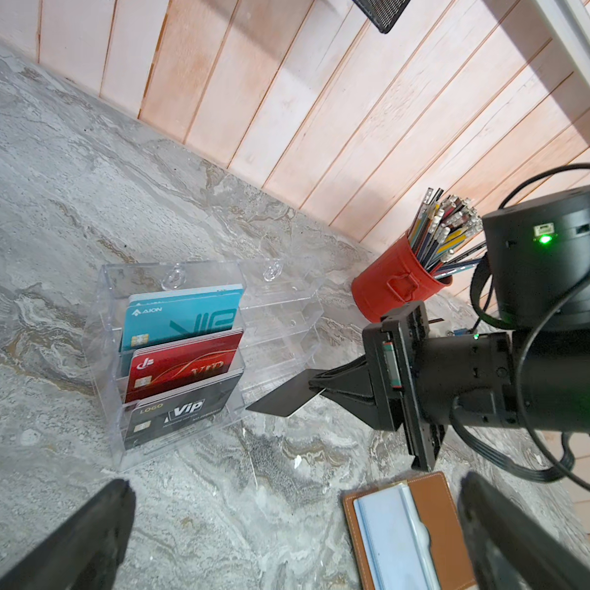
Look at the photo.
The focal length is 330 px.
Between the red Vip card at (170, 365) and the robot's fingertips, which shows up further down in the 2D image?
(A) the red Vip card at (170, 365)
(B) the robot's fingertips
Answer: (B)
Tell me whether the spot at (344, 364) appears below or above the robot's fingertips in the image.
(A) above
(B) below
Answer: (A)
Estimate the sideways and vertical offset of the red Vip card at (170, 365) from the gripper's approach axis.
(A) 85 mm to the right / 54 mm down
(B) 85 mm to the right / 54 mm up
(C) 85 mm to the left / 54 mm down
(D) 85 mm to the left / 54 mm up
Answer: (C)
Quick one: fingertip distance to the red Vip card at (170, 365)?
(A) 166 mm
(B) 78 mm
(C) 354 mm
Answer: (A)
